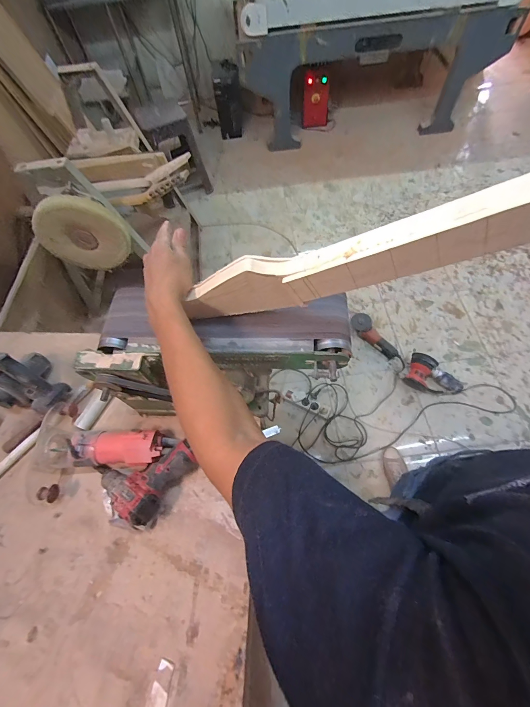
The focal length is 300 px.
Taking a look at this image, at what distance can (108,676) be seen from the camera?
0.499 meters

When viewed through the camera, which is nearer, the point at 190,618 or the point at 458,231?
the point at 458,231

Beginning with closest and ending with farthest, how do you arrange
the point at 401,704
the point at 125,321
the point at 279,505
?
the point at 401,704, the point at 279,505, the point at 125,321

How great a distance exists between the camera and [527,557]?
13.6 cm

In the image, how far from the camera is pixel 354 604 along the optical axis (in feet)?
0.451

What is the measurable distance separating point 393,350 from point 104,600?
1.368 metres

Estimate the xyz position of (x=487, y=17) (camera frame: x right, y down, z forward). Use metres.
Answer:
(1.309, -1.969, 1.777)

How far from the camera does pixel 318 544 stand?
17.0 centimetres

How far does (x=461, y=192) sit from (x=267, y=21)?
159.0 cm

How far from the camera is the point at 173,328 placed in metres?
0.360

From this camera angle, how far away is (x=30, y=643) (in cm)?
52.5

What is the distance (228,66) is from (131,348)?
8.111 ft

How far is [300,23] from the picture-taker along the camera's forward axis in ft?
5.403

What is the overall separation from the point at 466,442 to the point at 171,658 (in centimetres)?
125.8

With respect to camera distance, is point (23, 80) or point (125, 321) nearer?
point (125, 321)

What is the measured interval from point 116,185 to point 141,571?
49.47 inches

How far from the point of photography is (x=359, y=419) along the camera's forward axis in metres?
1.362

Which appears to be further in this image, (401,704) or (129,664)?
(129,664)

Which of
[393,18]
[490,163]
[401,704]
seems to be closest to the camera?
[401,704]

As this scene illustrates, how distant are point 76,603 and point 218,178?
2328 millimetres

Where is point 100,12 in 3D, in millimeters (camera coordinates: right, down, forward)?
(-1019, -2107, 1870)

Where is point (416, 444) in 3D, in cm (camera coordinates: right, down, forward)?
(64.6, 39.0, 129.2)

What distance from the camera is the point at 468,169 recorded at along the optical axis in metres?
2.086
